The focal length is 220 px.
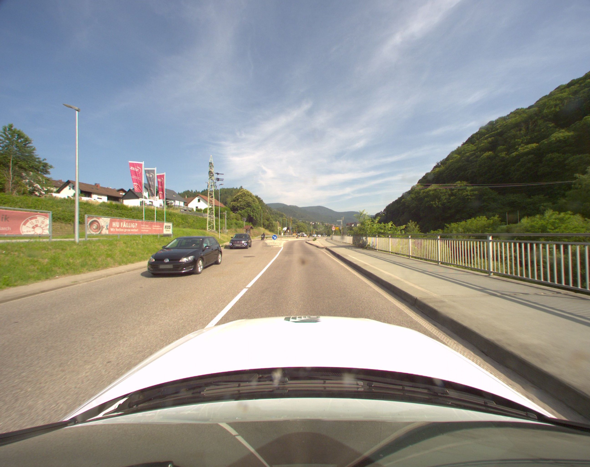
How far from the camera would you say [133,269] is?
9.35 meters

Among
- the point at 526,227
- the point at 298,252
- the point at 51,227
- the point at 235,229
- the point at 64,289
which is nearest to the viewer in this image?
the point at 64,289

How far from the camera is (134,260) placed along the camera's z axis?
37.1 feet

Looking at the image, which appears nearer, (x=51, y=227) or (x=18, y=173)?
(x=51, y=227)

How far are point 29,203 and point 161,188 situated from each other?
2035 cm

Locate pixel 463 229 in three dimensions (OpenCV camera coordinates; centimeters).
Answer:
(3689, -65, 4963)

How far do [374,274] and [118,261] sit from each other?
1133 centimetres

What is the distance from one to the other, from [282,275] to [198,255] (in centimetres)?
354

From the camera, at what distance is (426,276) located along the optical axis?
650 cm

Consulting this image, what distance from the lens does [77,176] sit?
32.7 feet

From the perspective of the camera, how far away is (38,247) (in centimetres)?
814

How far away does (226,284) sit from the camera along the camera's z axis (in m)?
6.71

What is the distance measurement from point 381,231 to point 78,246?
727 inches

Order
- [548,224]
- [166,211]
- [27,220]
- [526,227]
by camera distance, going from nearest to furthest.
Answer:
[27,220] → [548,224] → [526,227] → [166,211]

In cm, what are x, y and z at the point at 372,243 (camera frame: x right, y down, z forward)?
(574, 86, 1722)

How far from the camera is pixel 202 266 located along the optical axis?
344 inches

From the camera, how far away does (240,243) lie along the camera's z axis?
21974 mm

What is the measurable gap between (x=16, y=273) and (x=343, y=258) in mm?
12669

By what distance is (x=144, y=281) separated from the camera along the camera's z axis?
7131mm

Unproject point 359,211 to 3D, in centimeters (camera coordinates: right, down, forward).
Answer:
(539, -186, 1958)

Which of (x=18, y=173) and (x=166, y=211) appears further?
(x=166, y=211)

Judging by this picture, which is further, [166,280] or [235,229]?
[235,229]

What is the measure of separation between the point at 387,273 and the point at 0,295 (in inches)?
405
